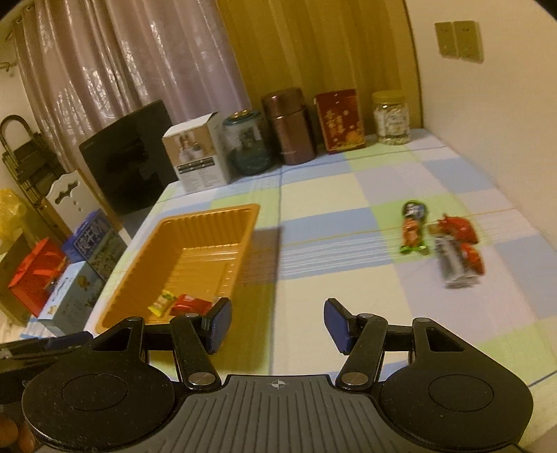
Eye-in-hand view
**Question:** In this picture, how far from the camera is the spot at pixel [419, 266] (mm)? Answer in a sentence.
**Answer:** Seen from the camera, the spot at pixel [419, 266] lies at a depth of 319 mm.

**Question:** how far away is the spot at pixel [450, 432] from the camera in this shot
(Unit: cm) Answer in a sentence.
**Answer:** Along the camera's viewing axis, the spot at pixel [450, 432] is 3.3 cm out.

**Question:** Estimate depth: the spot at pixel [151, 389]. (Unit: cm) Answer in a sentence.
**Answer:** The spot at pixel [151, 389] has a depth from the camera of 5.0 cm.

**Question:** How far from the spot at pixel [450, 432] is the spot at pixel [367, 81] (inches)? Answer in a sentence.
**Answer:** As the crow flies, the spot at pixel [367, 81] to the spot at pixel [450, 432] is 30.4 in.

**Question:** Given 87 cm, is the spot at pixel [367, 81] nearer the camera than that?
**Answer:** yes

